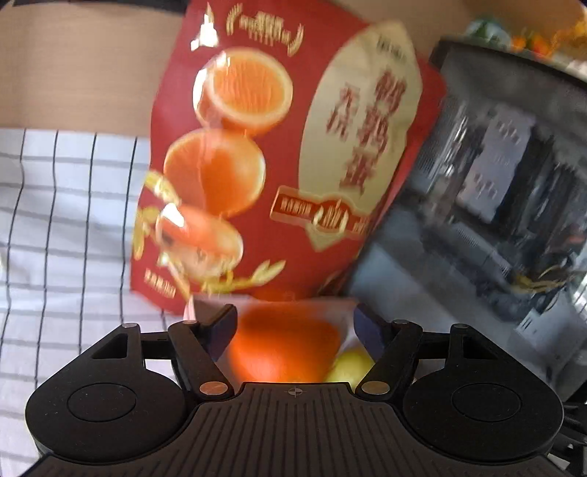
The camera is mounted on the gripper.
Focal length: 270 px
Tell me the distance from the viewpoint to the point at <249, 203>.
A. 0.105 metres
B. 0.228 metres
B
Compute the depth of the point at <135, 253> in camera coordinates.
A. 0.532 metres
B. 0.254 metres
B
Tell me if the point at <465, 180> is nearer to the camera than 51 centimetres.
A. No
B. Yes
B
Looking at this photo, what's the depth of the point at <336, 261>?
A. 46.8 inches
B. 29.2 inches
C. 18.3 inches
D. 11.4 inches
D
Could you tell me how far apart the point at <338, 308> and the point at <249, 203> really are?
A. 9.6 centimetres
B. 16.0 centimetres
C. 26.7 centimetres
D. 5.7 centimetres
B
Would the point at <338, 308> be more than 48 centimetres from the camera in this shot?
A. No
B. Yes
A
